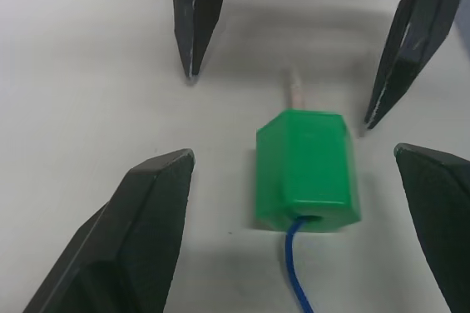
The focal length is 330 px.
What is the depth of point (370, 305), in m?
0.092
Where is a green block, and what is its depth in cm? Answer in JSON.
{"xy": [305, 161], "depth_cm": 9.1}
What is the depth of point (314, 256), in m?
0.101
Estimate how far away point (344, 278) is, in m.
0.097
